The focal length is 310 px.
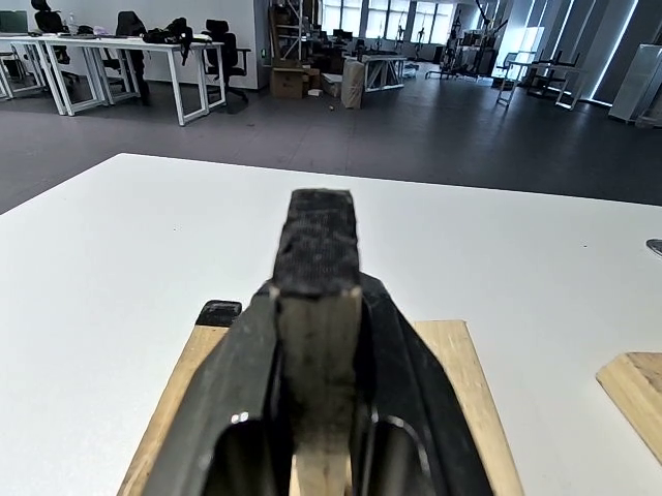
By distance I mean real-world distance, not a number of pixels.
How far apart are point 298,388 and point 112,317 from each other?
0.176 metres

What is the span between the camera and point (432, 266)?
0.810 ft

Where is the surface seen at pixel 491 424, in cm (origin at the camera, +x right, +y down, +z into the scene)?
(6.6, 6.6, 13.1)

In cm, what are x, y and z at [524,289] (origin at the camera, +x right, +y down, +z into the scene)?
(14.3, 1.8, 23.4)

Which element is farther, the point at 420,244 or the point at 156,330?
the point at 420,244

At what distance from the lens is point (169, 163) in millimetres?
353

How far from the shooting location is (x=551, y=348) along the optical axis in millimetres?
193

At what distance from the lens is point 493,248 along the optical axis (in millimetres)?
274

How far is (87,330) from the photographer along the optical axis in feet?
0.589

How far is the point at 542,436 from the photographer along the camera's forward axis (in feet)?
0.496

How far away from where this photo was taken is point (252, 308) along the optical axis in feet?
0.234

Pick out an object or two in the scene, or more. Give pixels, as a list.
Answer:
- short wooden bar [316,331]

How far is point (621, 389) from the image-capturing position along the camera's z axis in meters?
0.168

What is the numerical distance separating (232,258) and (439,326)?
0.154 metres

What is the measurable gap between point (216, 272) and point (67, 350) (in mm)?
91

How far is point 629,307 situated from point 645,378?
92 mm

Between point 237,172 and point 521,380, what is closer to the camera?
point 521,380

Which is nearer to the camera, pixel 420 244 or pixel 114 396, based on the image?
pixel 114 396
